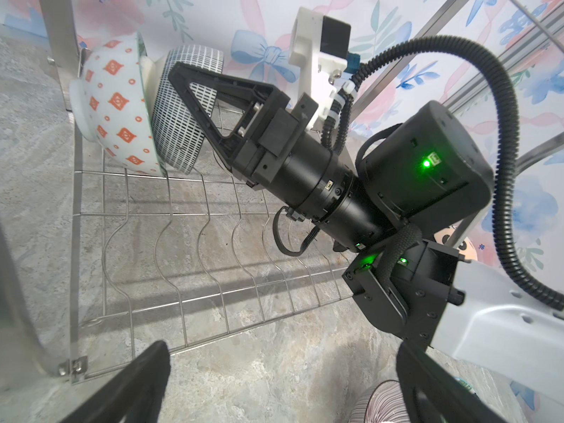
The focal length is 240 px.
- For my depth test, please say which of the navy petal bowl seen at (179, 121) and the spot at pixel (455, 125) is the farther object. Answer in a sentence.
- The navy petal bowl seen at (179, 121) is more distant.
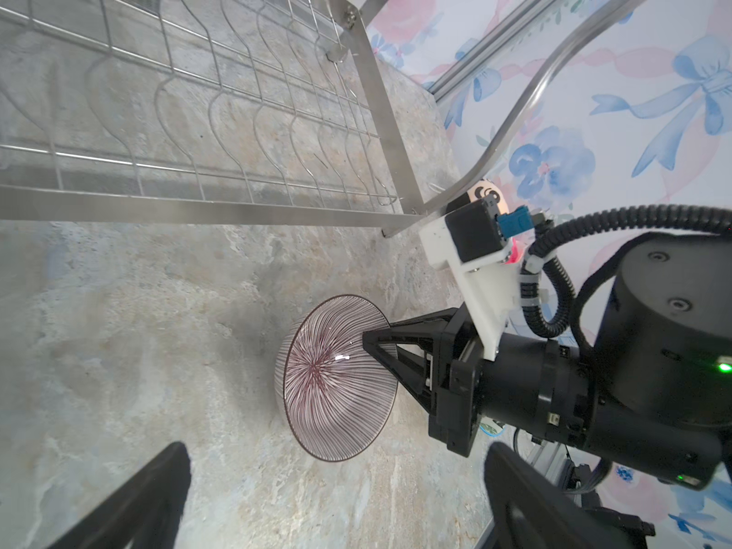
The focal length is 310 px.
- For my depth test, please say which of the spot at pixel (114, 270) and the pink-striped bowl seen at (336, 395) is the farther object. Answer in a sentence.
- The pink-striped bowl seen at (336, 395) is more distant.
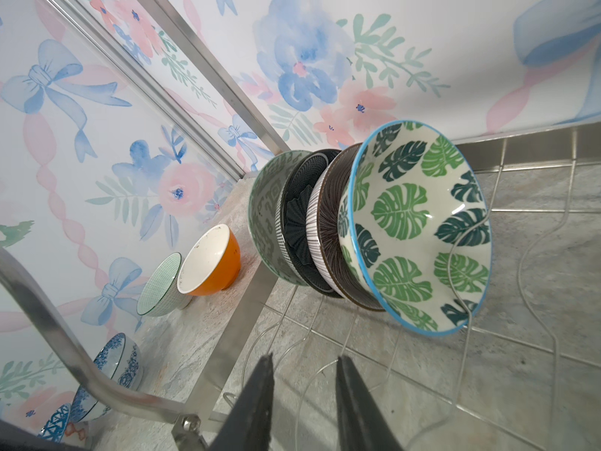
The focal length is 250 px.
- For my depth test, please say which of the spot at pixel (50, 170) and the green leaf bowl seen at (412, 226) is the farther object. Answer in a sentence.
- The spot at pixel (50, 170) is more distant.
